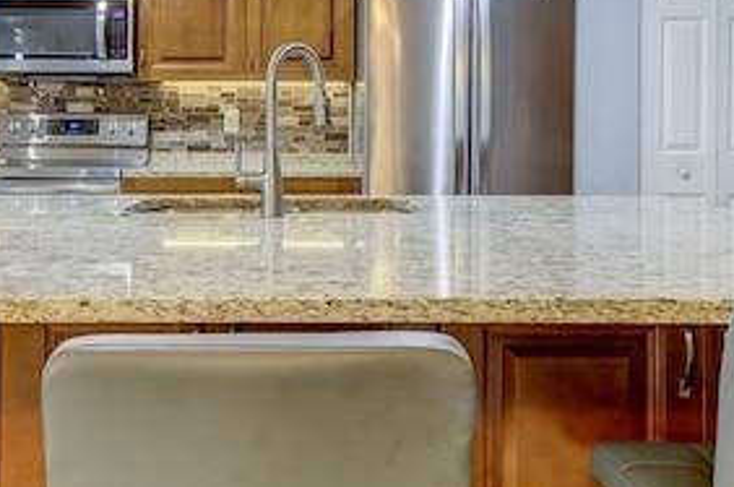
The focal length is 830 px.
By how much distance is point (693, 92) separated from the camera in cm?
374

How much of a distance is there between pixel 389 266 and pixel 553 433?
0.35 metres

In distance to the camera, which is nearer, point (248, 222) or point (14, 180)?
point (248, 222)

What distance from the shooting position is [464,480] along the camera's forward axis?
84cm

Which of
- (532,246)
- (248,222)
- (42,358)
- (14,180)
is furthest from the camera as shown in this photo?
(14,180)

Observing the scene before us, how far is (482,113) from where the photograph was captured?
3376mm

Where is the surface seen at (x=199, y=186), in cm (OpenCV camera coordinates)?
(-72, -24, 348)

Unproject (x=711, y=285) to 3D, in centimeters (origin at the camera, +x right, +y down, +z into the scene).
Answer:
(41, 4, 112)

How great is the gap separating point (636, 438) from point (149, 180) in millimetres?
2498

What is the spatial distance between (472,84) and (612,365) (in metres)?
2.20

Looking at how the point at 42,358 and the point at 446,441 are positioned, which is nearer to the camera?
the point at 446,441

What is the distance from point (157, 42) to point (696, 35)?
2.31 m

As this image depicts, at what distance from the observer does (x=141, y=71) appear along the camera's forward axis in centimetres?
361

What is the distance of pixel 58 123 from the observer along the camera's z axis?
149 inches

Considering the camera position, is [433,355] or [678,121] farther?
[678,121]

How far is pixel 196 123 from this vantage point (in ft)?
12.9

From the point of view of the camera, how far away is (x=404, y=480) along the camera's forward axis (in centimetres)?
82

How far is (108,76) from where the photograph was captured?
3.70 metres

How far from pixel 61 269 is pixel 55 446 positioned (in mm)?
374

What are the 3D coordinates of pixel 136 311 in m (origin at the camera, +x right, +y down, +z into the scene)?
(-0.26, 0.08, 0.94)

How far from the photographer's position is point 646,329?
130 centimetres

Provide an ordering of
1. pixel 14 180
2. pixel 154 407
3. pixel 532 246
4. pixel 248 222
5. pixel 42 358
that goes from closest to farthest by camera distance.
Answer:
pixel 154 407 → pixel 42 358 → pixel 532 246 → pixel 248 222 → pixel 14 180

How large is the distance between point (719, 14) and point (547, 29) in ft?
2.72
